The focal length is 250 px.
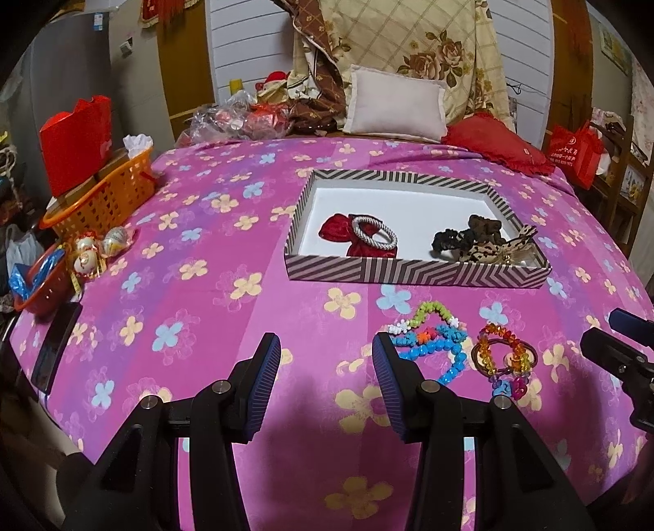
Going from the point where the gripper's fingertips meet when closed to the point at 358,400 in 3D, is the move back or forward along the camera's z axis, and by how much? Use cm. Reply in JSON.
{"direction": "forward", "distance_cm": 4.5}

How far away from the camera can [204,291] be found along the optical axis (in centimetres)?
26.1

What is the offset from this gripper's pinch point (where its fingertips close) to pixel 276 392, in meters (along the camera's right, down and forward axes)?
(-0.040, 0.059, 0.051)

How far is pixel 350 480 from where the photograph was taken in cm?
13.0

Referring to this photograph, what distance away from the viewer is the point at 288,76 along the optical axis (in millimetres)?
803

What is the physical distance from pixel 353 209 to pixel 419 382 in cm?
31.0

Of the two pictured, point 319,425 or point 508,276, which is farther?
point 508,276

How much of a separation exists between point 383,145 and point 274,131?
42.4 centimetres

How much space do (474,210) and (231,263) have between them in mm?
384

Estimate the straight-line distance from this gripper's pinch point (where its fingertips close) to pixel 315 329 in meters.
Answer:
0.095

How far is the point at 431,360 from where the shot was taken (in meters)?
0.193

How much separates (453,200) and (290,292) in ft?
1.049

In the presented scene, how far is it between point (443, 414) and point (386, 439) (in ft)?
0.392

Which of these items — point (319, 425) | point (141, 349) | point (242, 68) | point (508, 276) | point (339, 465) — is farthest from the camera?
point (242, 68)

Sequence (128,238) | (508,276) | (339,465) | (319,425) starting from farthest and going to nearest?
(128,238), (508,276), (319,425), (339,465)

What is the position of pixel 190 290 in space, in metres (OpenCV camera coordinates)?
(-0.159, 0.019, 0.261)

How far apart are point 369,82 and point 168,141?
1.165m

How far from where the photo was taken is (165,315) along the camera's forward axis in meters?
0.236

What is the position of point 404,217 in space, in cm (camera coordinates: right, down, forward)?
(11.1, -8.3, 34.6)

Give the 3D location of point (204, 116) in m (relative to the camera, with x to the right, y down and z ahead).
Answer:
(-0.441, -0.567, 0.694)

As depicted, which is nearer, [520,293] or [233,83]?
[520,293]

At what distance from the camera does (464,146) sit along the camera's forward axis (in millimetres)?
643

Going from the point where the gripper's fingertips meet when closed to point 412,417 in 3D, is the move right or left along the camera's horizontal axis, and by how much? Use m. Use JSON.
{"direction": "right", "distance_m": 0.027}

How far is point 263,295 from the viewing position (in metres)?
0.254

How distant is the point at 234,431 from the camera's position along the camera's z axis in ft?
0.201

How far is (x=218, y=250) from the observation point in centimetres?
31.2

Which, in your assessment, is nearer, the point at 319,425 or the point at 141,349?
the point at 319,425
